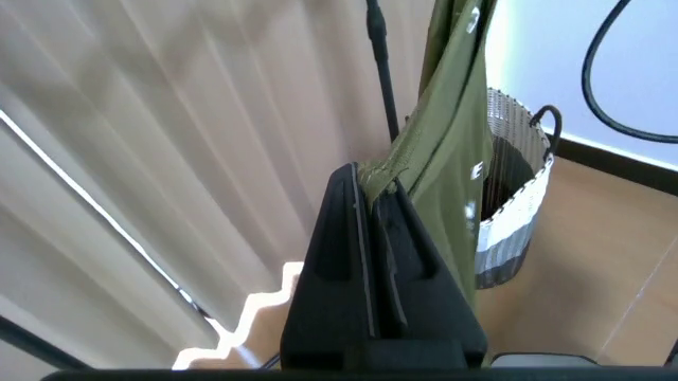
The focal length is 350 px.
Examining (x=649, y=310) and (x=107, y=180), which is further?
(x=649, y=310)

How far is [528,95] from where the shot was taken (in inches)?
51.21

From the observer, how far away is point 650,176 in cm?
115.3

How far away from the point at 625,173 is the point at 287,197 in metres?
1.19

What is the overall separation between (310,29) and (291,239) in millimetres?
613

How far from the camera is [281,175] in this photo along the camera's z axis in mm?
949

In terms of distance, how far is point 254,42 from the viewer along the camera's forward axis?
0.77 m

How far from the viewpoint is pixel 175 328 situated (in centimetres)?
96.9

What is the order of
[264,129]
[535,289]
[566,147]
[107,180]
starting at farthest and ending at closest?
[566,147] > [535,289] > [264,129] > [107,180]

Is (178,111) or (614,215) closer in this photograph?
(178,111)

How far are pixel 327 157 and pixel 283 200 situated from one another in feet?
0.61

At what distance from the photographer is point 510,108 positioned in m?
0.94

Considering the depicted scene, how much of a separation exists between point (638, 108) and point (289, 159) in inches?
43.90

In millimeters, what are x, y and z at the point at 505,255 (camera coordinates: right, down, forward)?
(405, 152, 816)

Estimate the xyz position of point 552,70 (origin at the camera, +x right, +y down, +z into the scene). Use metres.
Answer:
(0.752, -0.420, 1.185)

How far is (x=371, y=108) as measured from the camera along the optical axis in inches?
41.54

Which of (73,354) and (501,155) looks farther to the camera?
(501,155)

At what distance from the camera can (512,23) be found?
119.9cm

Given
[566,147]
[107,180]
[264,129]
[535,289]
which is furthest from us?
[566,147]

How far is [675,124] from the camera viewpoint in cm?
103.3

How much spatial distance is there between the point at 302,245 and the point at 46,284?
0.64 m

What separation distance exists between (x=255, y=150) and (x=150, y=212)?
0.28 meters

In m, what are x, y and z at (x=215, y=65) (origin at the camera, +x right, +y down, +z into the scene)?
(-0.250, -0.266, 0.724)
